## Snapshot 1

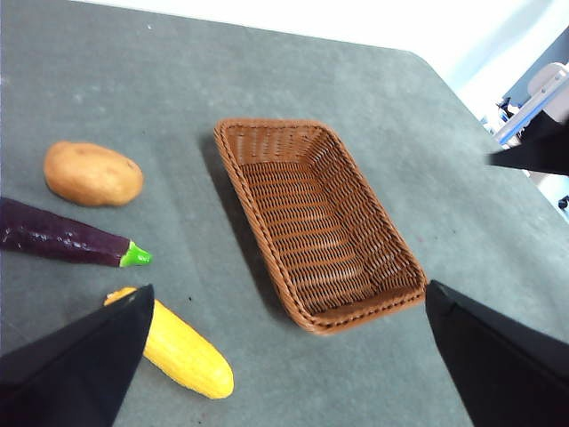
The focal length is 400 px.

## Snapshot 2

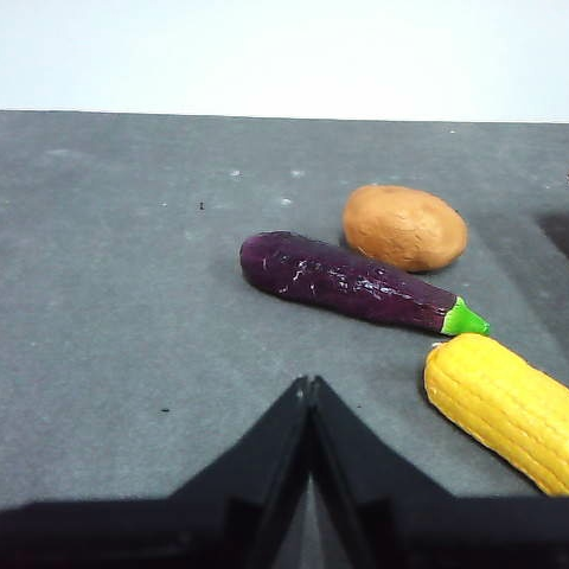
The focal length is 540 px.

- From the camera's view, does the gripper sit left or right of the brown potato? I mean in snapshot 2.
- left
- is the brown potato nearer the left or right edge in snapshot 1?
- left
